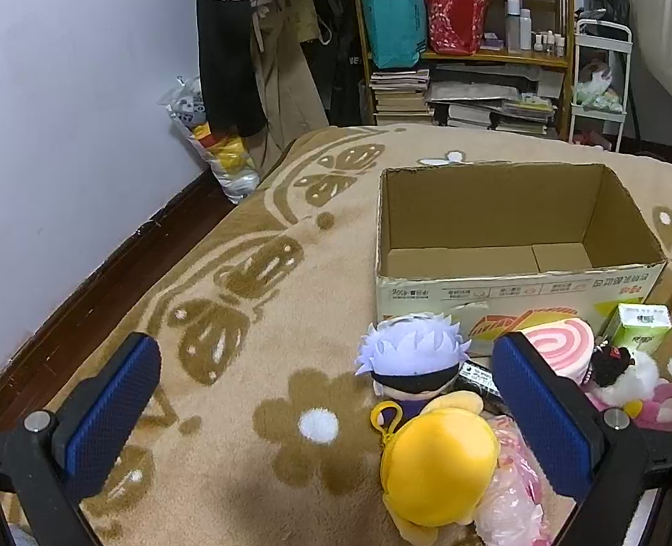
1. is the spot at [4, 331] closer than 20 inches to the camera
no
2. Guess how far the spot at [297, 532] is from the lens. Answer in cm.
24.5 centimetres
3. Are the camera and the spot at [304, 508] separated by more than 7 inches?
yes
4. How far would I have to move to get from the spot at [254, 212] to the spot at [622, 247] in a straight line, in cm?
48.2 centimetres
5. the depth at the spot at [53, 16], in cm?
67.9 centimetres
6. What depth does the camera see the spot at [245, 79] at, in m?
1.064 metres
